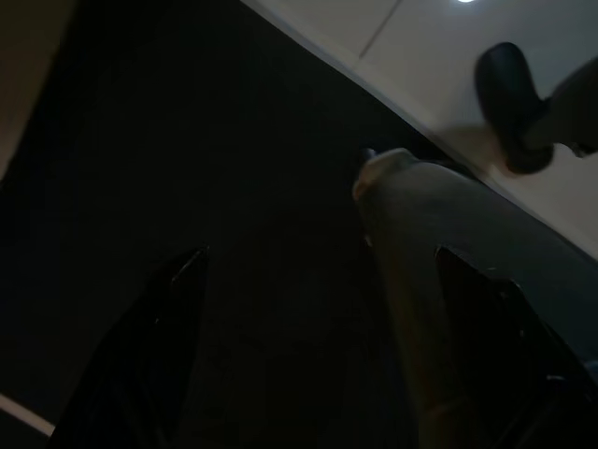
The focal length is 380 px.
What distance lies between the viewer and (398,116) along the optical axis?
54.4cm

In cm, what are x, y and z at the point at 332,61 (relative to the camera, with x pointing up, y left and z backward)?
(23.3, -4.7, -52.8)

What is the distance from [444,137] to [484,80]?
3.63 inches

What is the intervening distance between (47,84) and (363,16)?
47.4 cm

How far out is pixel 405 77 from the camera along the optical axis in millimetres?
533

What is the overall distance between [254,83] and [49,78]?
12.09 inches

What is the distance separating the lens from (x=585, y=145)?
1.334 feet

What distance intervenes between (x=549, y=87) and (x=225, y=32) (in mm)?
468

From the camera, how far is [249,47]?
525mm

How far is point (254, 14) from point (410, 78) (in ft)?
0.778

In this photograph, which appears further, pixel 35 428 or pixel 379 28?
pixel 35 428

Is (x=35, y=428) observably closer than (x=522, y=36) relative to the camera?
No

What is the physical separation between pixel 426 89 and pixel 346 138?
0.443 ft

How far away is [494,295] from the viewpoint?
3.15 inches

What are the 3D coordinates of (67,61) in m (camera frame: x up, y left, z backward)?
(0.241, 0.340, -0.541)

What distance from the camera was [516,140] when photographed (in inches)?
20.97

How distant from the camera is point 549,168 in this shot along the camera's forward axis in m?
0.567

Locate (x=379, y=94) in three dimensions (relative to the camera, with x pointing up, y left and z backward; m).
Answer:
(0.190, -0.117, -0.538)

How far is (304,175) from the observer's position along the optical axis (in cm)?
56.5

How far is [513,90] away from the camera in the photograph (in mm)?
519
